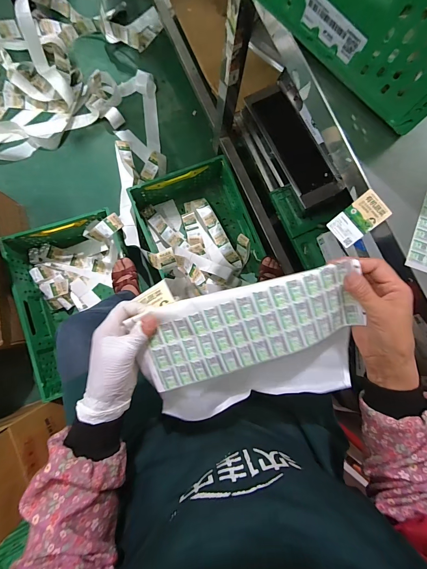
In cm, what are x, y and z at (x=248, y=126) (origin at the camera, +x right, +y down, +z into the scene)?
(13.7, -61.7, 109.2)

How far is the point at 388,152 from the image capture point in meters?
0.492

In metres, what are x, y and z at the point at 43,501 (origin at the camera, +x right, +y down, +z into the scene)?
(-0.187, 0.239, 0.308)

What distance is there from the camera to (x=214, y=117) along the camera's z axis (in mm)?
1072

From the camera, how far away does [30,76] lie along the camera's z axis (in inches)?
47.26

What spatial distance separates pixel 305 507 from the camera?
26.5 centimetres

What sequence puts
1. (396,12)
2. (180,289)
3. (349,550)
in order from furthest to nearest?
(180,289) → (396,12) → (349,550)

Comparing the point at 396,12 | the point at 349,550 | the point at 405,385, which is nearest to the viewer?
the point at 349,550

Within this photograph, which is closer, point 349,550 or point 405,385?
point 349,550

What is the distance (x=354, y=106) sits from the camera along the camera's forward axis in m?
0.478

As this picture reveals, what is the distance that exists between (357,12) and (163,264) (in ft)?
2.560

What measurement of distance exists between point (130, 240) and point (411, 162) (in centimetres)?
91.1

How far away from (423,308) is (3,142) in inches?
63.03

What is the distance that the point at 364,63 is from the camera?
0.429 meters

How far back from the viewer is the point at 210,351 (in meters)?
0.338

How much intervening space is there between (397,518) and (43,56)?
1781mm

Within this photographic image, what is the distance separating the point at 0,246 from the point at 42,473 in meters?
0.917

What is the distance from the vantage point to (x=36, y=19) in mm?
1183

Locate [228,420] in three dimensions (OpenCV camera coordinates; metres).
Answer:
(0.025, 0.227, 0.467)

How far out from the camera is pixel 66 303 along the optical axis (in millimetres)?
1135

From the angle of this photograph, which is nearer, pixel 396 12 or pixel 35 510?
pixel 35 510

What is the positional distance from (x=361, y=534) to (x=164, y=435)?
0.312m
